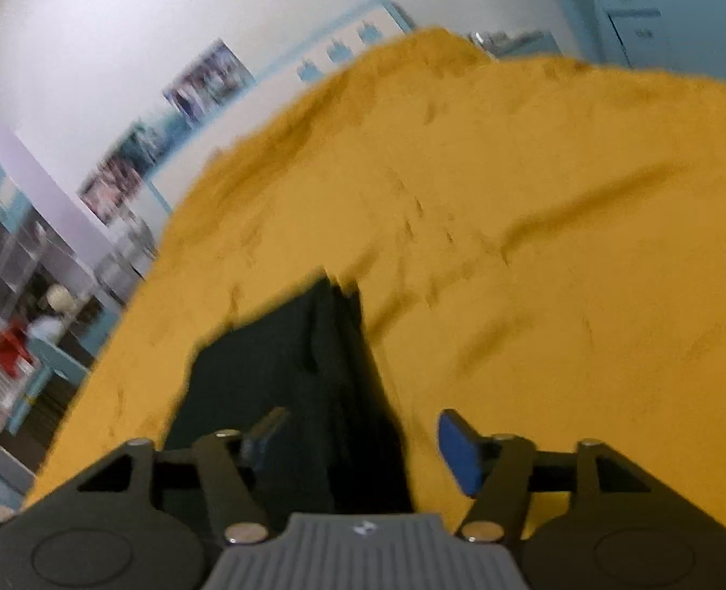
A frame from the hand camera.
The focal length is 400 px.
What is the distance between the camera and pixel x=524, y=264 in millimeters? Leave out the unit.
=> 283
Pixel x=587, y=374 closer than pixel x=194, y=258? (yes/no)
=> yes
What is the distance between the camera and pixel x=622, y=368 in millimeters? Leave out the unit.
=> 173
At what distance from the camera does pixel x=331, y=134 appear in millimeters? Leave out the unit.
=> 1528
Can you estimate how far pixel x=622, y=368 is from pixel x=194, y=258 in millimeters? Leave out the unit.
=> 1466
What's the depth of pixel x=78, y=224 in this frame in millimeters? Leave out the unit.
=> 2103
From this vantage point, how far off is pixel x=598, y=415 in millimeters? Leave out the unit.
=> 165
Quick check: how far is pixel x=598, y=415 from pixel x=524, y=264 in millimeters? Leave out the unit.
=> 143
